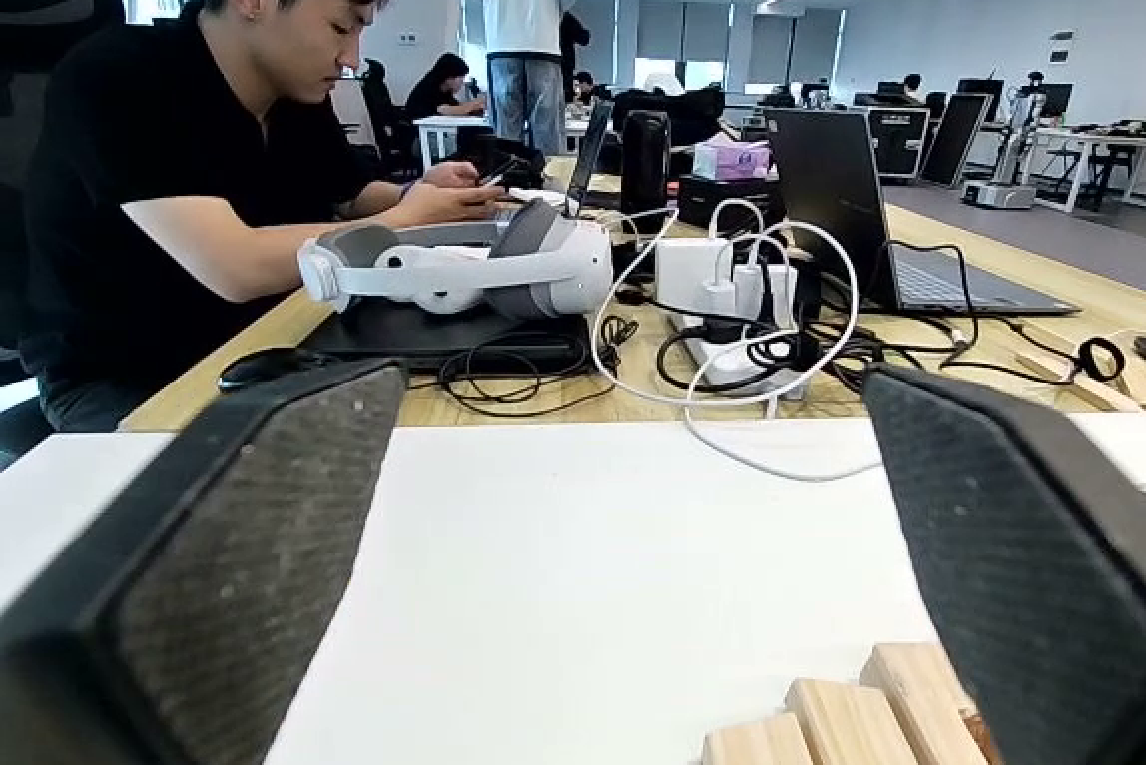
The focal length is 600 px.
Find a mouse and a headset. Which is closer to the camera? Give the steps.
Mouse: pixel (246, 366), depth ≈ 46.1 cm
Headset: pixel (540, 264), depth ≈ 52.9 cm
Comparison: 46.1 < 52.9
Closer: mouse
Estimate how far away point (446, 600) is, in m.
0.291
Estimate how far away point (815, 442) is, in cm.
43.9
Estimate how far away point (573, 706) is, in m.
0.245
